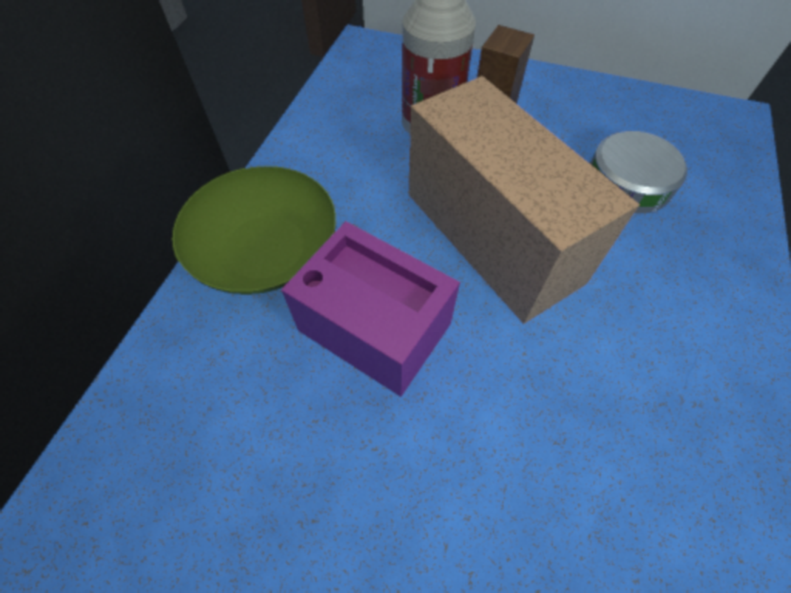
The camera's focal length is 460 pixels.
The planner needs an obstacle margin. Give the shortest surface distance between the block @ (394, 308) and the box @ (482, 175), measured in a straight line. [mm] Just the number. 50
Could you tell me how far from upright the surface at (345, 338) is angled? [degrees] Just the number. 1
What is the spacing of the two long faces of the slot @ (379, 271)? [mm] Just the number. 26
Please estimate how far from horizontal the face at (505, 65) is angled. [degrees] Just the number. 90
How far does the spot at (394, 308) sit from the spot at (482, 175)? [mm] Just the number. 116
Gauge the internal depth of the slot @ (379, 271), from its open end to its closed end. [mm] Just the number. 13
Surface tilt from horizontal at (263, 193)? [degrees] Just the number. 38
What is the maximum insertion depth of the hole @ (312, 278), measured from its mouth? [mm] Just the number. 15
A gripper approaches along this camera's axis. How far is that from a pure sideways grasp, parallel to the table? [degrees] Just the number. 59
